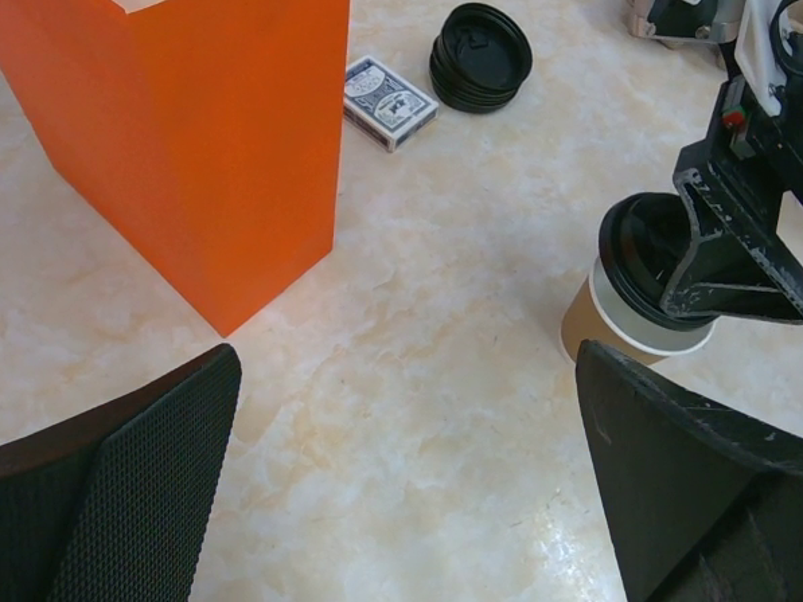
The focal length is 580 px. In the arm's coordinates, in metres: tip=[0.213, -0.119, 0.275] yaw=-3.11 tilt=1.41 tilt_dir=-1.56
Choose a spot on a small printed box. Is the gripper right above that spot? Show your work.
Small printed box: at (388, 108)
Where the gripper would land: (354, 518)
Error right in the image ~ 0.010 m
Error up in the image ~ 0.343 m
Image right, in the arm's axes = (cos(yaw), sin(yaw)) = (cos(-3.11), sin(-3.11)) = (-1.000, -0.032)
Image up, in the arm's axes = (-sin(yaw), cos(yaw)) = (0.032, -1.000)
Move = error right * image right + error up * image up = 0.010 * (-1.000, -0.032) + 0.343 * (0.032, -1.000) = (0.001, -0.343) m
New position = tip + move = (0.213, -0.119) + (0.001, -0.343) = (0.214, -0.462) m
Length of the move = sqrt(0.001**2 + (-0.343)**2) = 0.343 m
Lined up (within 0.02 m)? 0.343 >= 0.02, so no
